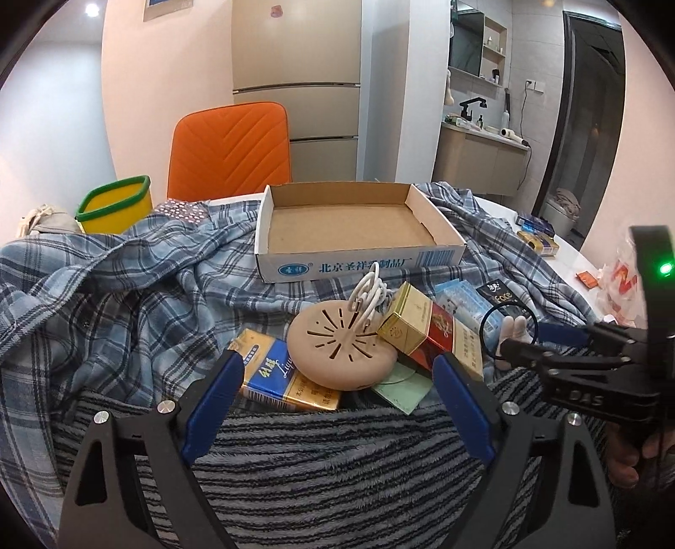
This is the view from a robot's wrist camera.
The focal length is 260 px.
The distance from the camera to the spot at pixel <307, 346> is 6.6 inches.
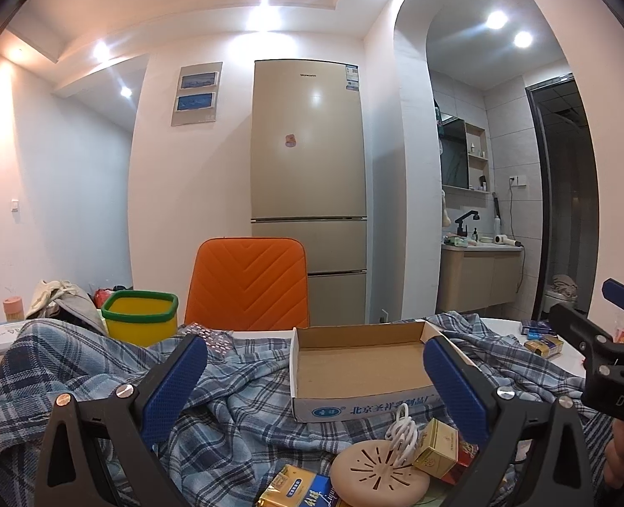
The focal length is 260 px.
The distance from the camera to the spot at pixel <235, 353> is 15.9 inches.
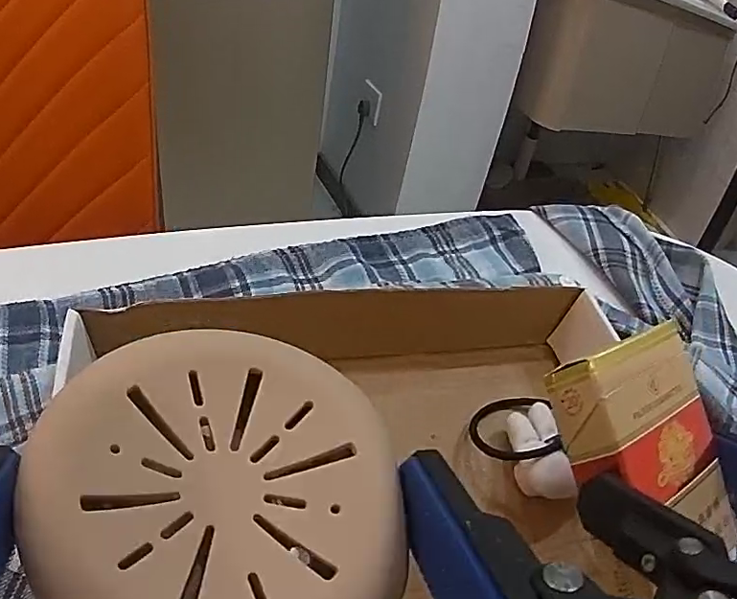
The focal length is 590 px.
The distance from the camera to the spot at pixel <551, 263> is 15.0 inches.
